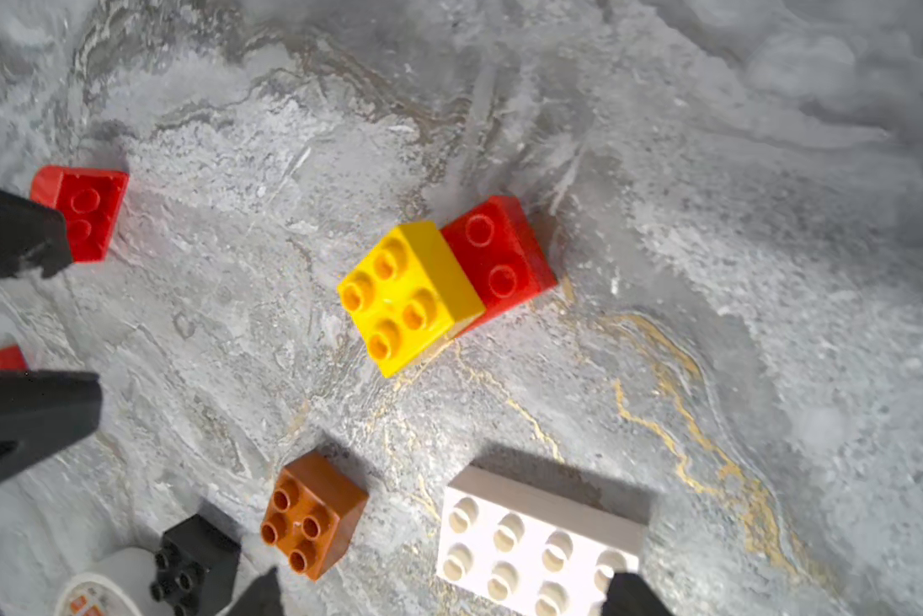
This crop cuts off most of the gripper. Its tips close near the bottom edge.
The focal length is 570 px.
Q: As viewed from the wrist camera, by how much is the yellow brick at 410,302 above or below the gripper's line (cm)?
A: 1.4 cm up.
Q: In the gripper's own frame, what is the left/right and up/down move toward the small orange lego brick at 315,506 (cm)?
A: 5.3 cm left / 7.9 cm down.
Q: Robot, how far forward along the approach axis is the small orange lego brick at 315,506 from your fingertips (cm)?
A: 9.6 cm.
